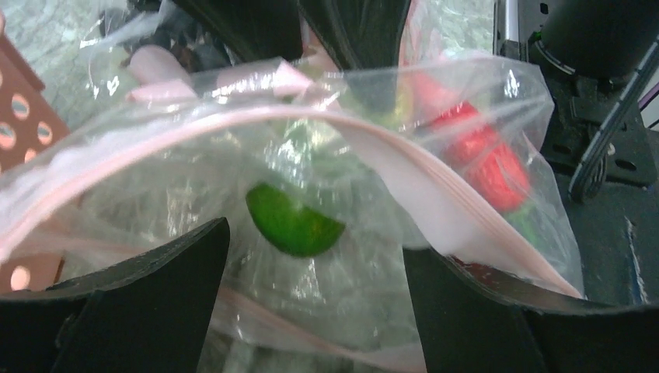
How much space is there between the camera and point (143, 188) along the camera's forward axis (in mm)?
175

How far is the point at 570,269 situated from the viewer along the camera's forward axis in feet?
0.519

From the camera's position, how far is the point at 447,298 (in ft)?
0.301

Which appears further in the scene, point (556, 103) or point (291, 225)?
point (556, 103)

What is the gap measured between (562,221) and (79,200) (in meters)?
0.248

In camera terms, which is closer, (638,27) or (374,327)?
(374,327)

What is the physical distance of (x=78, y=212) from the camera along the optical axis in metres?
0.165

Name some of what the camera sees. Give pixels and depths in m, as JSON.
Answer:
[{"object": "pink zip strip", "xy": [388, 155], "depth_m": 0.097}]

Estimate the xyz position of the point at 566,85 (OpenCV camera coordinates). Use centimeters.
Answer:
(15.5, -6.8, 21.7)

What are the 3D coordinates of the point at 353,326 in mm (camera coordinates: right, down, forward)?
(11, 60, 146)

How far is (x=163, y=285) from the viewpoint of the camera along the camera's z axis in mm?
90

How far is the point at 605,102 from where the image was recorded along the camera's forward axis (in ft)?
0.682

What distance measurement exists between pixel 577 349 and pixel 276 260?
0.127 metres

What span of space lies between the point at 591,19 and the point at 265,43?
191 mm

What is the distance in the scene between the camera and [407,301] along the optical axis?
15.3cm

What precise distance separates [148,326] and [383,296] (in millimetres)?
100

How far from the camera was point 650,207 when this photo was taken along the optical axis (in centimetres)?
17.8
